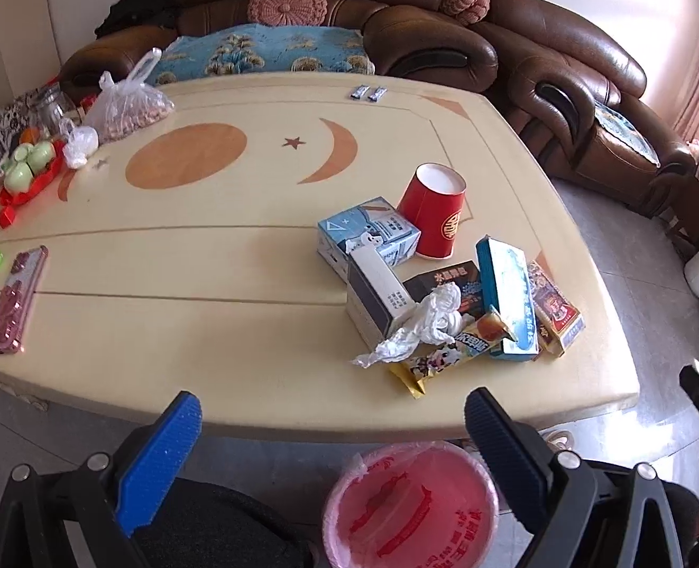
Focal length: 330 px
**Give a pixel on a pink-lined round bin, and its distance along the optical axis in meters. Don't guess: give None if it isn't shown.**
(x=412, y=524), 0.525 meters

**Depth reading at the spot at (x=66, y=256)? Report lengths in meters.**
0.312

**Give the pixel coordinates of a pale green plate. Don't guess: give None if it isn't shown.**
None

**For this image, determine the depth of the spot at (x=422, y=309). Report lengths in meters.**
0.208

